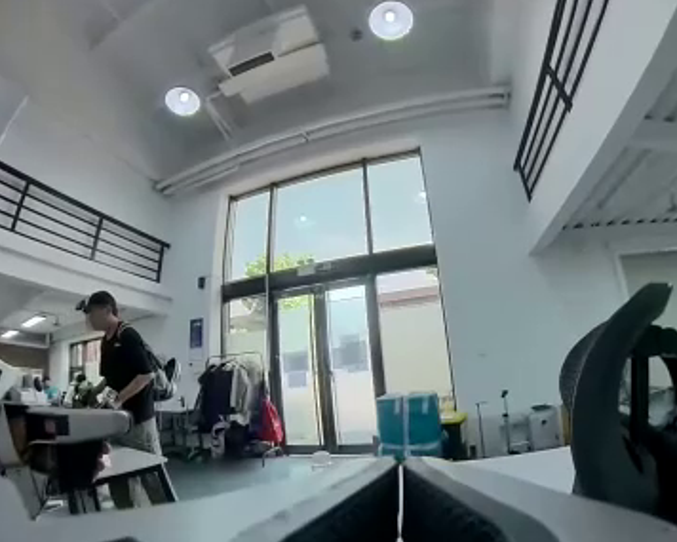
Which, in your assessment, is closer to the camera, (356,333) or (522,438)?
(522,438)

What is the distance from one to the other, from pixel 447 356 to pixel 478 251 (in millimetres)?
1324

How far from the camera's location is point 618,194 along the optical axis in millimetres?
1979

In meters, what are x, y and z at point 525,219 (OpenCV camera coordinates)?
(2.108, -0.659, 2.851)

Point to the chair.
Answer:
[636,413]

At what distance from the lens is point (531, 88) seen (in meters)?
2.503

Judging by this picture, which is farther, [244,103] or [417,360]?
[244,103]

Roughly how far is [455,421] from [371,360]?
4.245 feet

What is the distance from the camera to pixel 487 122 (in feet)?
11.991

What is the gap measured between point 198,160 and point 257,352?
138.36 inches

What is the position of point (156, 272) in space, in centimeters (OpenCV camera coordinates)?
(-303.1, -3.5, 465.2)

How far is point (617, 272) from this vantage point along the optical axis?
2.384 metres

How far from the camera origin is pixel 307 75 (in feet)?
11.780

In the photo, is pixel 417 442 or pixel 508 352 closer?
pixel 417 442

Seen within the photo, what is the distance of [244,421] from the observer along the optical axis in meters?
3.404

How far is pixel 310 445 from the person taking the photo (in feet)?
11.080

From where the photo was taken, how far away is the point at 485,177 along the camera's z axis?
3406 millimetres

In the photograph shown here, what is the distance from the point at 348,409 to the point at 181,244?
3.798 metres
